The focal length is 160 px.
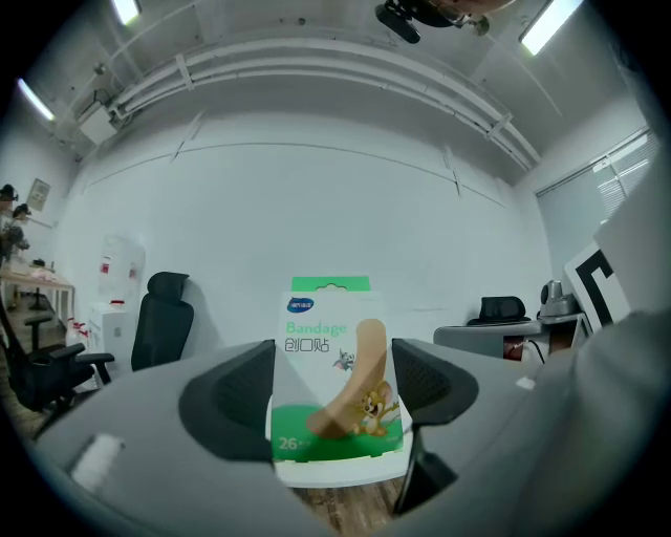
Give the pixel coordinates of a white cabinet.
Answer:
(109, 331)

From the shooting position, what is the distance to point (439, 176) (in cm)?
113.3

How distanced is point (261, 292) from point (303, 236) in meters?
0.377

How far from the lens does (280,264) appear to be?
2.678 ft

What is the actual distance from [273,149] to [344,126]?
2.113 ft

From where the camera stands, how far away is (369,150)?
106.1cm

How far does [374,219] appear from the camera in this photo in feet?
3.105

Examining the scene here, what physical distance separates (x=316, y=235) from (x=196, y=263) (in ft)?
2.377

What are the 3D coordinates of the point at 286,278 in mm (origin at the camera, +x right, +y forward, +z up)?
(-259, 809, -66)

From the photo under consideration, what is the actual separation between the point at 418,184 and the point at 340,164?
62.4 centimetres

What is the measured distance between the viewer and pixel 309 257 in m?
0.847

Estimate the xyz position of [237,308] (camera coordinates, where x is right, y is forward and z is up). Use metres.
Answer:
(-0.520, 0.742, -0.228)

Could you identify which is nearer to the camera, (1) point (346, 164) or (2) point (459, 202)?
(1) point (346, 164)

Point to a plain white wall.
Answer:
(315,199)

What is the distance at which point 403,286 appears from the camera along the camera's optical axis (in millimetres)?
897

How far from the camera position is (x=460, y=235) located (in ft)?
3.440

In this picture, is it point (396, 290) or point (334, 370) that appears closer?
point (334, 370)

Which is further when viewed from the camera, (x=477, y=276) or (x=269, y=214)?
(x=477, y=276)

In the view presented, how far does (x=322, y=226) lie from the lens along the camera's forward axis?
88.9 cm
